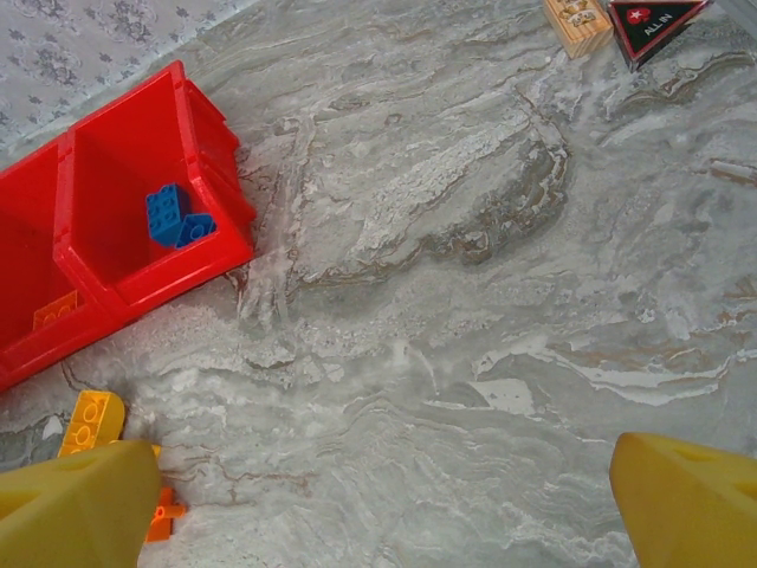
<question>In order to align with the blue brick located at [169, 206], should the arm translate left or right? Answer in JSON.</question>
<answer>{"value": "left"}</answer>
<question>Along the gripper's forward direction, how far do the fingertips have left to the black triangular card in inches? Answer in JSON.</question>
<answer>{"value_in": 11}</answer>
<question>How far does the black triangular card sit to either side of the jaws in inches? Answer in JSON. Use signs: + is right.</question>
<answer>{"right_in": 7}</answer>
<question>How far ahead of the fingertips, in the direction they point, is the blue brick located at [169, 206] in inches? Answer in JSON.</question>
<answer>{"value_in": 12}</answer>
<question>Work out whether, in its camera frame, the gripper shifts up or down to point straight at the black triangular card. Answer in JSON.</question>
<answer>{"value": "up"}</answer>
